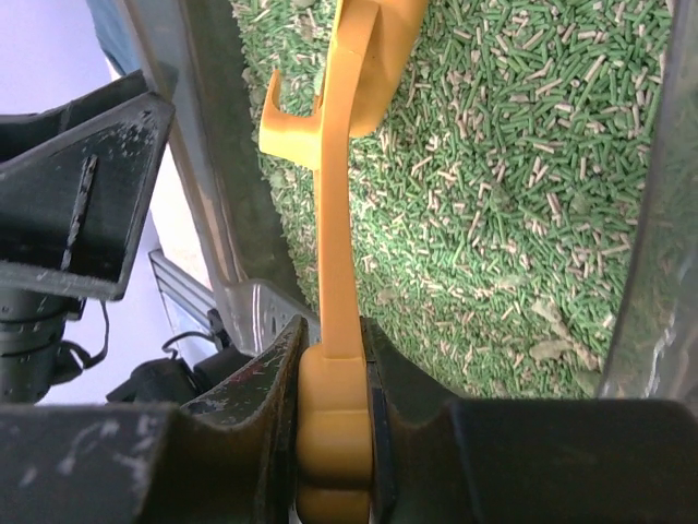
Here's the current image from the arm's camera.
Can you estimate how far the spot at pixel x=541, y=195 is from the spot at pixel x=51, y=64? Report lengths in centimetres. Somewhere around 62.2 centimetres.
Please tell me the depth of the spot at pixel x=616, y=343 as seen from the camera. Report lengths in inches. Approximately 3.7 inches.
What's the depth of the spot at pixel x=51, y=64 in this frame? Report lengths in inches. The camera is 20.8 inches from the spot at pixel x=51, y=64.
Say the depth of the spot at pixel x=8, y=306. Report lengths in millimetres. Estimated at 205 millimetres.
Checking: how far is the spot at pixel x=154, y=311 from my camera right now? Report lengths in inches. Roughly 28.9 inches.
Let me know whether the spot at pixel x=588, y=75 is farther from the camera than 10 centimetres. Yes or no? yes
